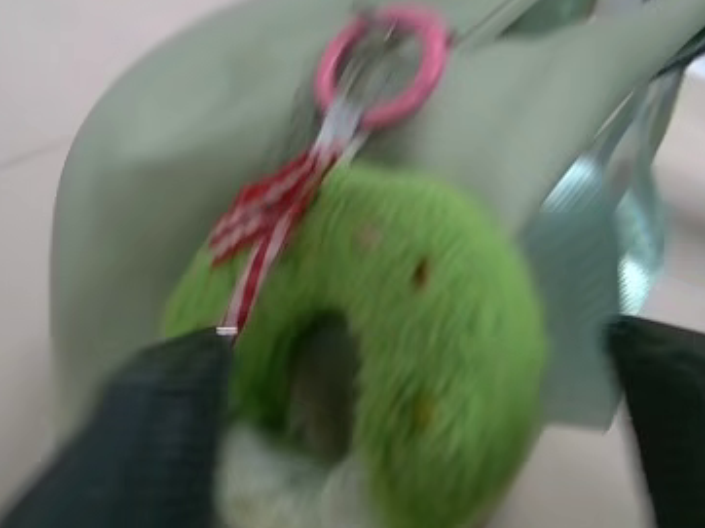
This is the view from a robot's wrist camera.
Which is nearer to us in this shot, point [499, 304] or point [293, 102]?
Point [499, 304]

Give me the depth of point [445, 269]. Report lengths in centimeters.
Approx. 9.4 cm

Range to point [645, 398] (centimeters)?
Approx. 8.8 cm

Give me the direct distance from point [645, 398] to point [445, 269]. Report lengths in centimeters.
Approx. 2.8 cm

What depth would a depth sensor at the camera report for point [665, 419] (centimeters)?
Approx. 8.3 cm

Guess how far point [250, 223] is from the lens. Report lengths in centimeters.
Approx. 11.0 cm

